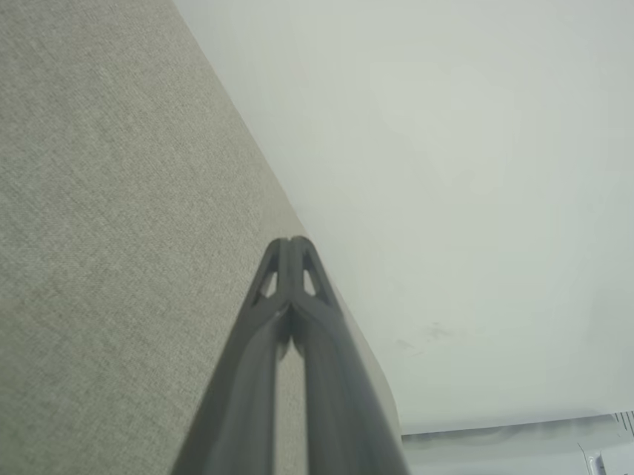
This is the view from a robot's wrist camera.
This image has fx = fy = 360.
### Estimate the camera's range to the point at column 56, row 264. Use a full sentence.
From the viewpoint of this photo, the point at column 56, row 264 is 15.5 centimeters away.

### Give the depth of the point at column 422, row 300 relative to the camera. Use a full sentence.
The estimated depth of the point at column 422, row 300 from the camera is 84.0 centimeters.

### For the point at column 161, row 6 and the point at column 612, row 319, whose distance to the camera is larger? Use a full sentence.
Of the point at column 161, row 6 and the point at column 612, row 319, the more remote from the camera is the point at column 612, row 319.

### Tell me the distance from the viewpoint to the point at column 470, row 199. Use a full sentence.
Relative to the camera, the point at column 470, row 199 sits at a depth of 67.3 centimeters.

